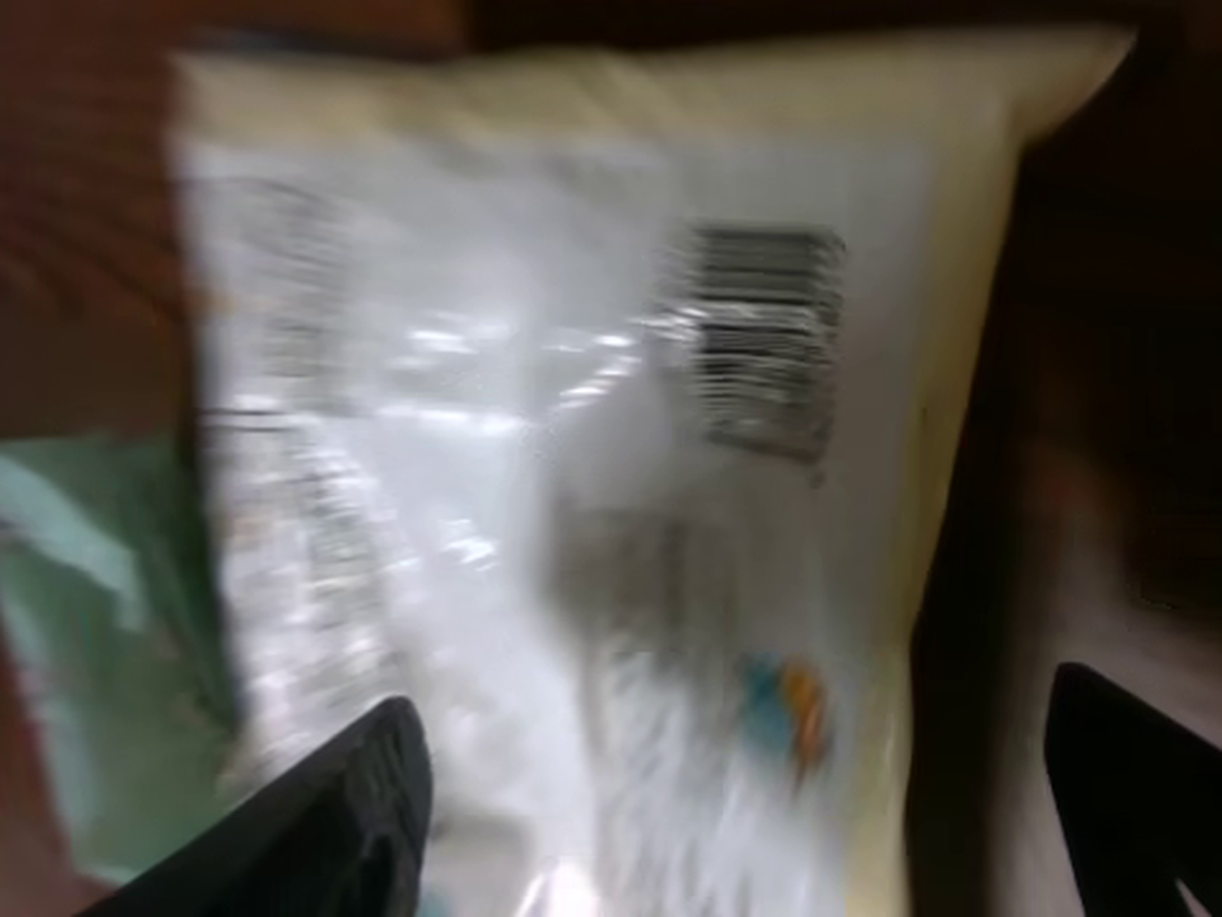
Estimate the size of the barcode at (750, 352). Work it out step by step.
True span ≈ 2.2 cm
Opposite edges: (743, 446), (761, 228)
Span in pixels = √((761 - 743)² + (446 - 228)²) = 219 px
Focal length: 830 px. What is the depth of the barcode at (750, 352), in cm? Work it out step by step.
Distance from the camera = focal length · true span / span in pixels = 830 · 2.2 / 219 = 8.3 cm
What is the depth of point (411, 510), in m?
0.107
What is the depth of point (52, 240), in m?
0.271
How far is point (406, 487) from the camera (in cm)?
10.6
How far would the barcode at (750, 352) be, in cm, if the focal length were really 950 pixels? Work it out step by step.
Distance from the camera = focal length · true span / span in pixels = 950 · 2.2 / 219 = 9.5 cm
